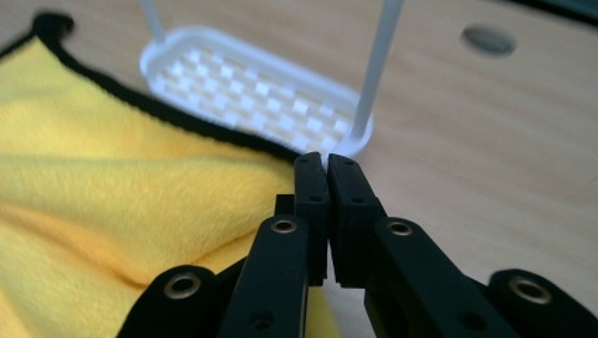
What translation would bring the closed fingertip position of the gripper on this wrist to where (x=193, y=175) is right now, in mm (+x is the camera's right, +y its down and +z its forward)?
(-64, -5, 51)

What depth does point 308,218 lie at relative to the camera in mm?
80

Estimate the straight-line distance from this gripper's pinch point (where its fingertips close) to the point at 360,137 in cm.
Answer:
7.4

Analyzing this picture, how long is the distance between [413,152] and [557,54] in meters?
0.203

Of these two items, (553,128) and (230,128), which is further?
(553,128)

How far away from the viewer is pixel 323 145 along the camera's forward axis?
0.622ft

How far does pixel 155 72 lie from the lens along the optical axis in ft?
0.694

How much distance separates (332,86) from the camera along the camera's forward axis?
8.04 inches

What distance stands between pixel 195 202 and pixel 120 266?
44 mm

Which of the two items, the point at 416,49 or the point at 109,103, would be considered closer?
the point at 109,103

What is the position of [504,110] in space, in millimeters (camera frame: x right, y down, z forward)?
(159, -46, 234)

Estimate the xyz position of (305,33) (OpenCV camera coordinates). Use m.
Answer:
(0.007, -0.126, 0.280)

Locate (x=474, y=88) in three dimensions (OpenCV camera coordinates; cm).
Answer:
(14.4, -6.7, 24.7)

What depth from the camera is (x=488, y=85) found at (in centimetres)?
25.1

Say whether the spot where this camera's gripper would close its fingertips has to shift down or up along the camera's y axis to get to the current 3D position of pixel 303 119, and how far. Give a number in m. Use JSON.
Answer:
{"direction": "up", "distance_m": 0.042}

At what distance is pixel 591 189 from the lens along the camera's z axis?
19.6 cm

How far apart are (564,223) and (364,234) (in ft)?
0.576

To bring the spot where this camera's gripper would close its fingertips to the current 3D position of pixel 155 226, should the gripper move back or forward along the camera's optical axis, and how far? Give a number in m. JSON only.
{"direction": "forward", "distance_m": 0.036}

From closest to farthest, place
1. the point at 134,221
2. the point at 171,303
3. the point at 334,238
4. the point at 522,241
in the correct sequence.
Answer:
the point at 171,303, the point at 334,238, the point at 134,221, the point at 522,241

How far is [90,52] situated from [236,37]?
12.0 cm

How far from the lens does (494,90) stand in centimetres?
24.7

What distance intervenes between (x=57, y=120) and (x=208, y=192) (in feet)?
0.430

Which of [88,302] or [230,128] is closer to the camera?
[88,302]

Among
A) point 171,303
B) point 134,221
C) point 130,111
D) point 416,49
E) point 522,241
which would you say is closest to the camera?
point 171,303

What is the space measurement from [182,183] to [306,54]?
16.2 centimetres

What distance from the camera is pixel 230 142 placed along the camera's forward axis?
188 millimetres

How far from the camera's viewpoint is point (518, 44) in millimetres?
287
